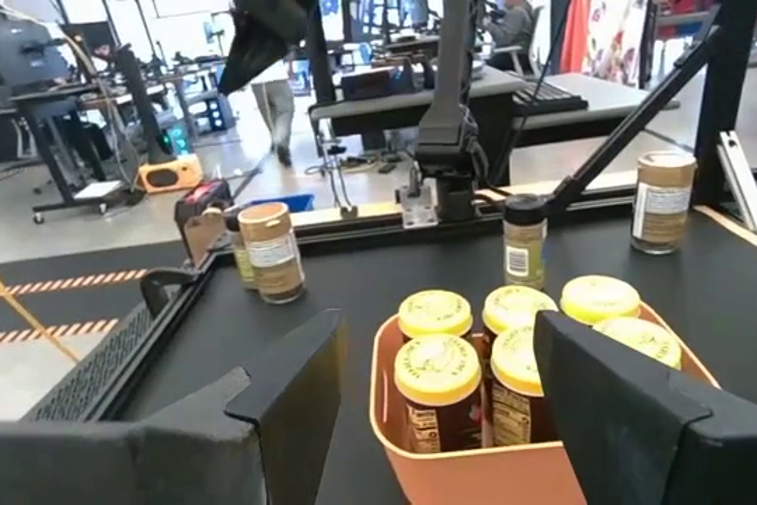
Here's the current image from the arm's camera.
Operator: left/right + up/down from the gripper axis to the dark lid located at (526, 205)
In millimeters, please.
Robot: It's 119 mm right and 55 mm down in the gripper's frame.
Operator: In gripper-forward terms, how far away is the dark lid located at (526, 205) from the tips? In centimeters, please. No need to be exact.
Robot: 37 cm or so.
